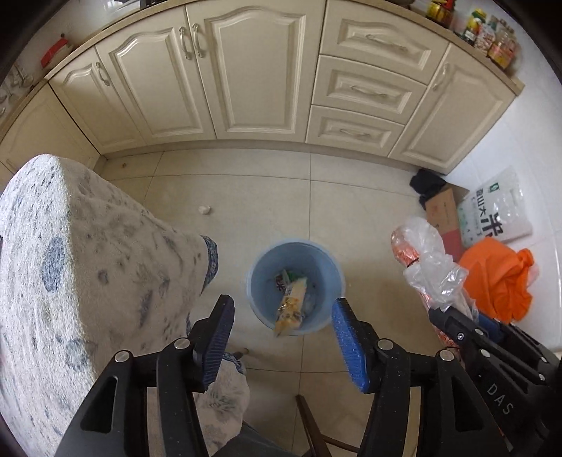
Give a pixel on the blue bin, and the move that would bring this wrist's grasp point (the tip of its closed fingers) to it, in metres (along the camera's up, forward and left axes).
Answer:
[260, 306], offset (-0.121, 0.418, 0.054)

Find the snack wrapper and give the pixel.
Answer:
(291, 309)

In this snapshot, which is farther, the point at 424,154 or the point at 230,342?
the point at 424,154

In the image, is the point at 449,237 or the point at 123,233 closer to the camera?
the point at 123,233

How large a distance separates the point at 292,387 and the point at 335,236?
1.954ft

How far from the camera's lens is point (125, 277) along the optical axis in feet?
0.421

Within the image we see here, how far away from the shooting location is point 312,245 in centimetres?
56.0

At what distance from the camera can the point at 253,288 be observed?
0.534 metres

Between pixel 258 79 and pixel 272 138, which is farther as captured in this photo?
pixel 272 138

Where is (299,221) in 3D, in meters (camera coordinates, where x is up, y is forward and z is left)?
(0.095, 0.856, -0.071)

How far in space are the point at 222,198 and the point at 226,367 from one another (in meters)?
0.727

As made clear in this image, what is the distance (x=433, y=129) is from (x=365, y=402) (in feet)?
3.730

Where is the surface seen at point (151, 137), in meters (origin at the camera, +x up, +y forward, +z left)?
(0.530, 0.830, 0.632)

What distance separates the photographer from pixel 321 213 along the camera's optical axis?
0.872 m

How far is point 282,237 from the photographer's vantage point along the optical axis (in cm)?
83.4

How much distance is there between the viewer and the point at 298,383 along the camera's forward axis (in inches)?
26.15

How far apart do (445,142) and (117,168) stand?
1.690 metres

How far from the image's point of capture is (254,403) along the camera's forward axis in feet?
2.080

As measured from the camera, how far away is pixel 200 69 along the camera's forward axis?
0.524 m
